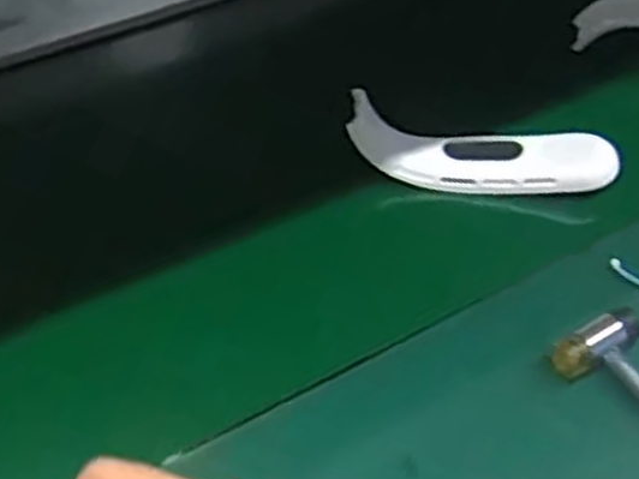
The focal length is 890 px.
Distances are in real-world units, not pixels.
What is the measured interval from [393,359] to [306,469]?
90 millimetres

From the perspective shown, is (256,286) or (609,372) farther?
(256,286)

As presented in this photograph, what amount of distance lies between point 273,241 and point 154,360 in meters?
0.117

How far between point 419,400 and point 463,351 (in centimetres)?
4.5

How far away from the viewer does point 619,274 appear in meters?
0.583

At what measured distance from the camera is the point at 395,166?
2.137 ft

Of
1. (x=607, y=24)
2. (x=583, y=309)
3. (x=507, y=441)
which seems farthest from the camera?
(x=607, y=24)

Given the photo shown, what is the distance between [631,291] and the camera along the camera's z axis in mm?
579

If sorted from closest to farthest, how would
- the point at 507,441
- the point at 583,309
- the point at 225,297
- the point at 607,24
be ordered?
the point at 507,441, the point at 583,309, the point at 225,297, the point at 607,24

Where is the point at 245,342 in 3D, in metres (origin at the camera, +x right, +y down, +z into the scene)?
(-0.052, 0.073, 0.634)

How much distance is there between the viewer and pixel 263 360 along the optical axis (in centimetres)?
63.9

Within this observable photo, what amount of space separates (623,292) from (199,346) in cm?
28.8

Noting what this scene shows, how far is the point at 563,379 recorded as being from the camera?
530 mm

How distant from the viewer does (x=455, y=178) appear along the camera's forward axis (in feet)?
2.156

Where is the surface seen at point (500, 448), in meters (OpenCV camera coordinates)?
(0.103, 0.120, 0.510)

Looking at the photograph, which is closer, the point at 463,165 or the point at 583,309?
the point at 583,309

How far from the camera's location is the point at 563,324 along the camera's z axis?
22.01 inches

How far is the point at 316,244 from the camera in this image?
646mm

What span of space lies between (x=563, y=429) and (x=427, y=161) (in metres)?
0.228

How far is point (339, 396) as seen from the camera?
20.35 inches

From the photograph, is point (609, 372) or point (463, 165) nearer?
point (609, 372)

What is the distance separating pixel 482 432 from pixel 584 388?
0.069 metres

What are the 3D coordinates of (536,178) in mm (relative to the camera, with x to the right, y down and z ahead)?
(158, -44, 645)
